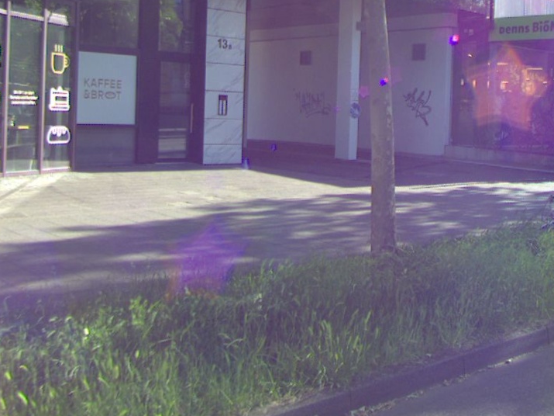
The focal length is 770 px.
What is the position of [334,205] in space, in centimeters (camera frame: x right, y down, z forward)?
(85, -4, 1130)

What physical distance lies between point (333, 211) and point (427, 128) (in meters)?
13.3

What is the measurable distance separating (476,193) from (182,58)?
7140mm

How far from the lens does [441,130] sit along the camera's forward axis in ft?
74.7

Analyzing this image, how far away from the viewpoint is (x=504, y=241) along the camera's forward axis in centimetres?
758

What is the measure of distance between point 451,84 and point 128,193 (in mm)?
13546

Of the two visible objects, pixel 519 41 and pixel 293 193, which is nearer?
pixel 293 193

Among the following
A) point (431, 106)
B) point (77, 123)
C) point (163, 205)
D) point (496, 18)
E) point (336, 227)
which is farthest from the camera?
point (431, 106)

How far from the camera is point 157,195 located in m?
11.6

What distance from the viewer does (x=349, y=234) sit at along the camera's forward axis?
352 inches

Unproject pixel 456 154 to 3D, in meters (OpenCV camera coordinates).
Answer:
(5.17, -1.47, 21.95)

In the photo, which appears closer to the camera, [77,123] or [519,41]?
[77,123]

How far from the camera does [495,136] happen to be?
2153 cm

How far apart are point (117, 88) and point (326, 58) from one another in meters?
12.0

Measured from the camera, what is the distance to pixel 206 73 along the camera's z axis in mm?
16546

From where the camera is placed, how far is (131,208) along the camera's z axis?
1039 centimetres

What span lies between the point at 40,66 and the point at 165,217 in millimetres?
4740

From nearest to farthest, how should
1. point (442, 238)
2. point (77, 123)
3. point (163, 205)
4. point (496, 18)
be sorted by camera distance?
1. point (442, 238)
2. point (163, 205)
3. point (77, 123)
4. point (496, 18)

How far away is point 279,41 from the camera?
28.1 meters

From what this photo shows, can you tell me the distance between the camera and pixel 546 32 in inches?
805

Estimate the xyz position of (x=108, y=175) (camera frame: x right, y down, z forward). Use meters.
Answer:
(-2.95, -0.57, 13.65)

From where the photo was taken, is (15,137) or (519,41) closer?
(15,137)

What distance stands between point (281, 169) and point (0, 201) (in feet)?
22.2
